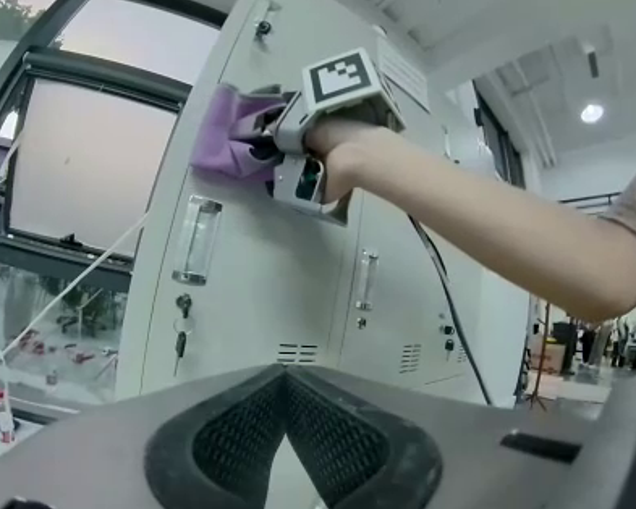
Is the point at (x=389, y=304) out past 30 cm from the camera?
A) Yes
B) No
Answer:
A
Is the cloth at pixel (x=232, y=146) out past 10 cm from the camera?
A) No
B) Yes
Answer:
B
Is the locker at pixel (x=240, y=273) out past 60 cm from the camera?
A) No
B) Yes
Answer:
A
